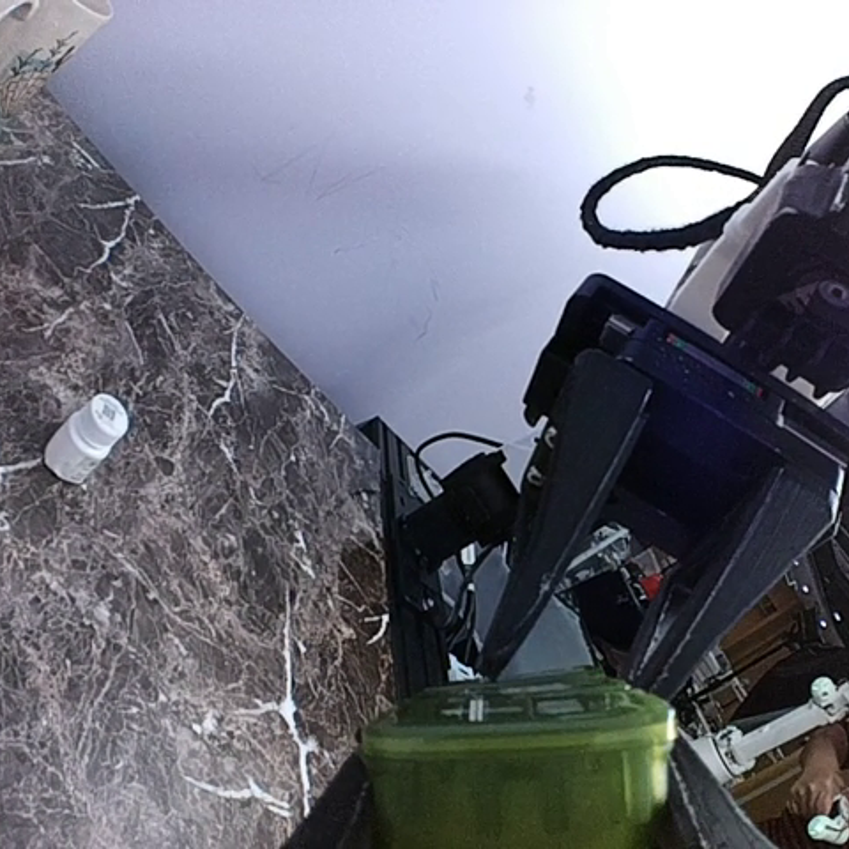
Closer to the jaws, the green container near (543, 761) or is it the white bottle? green container
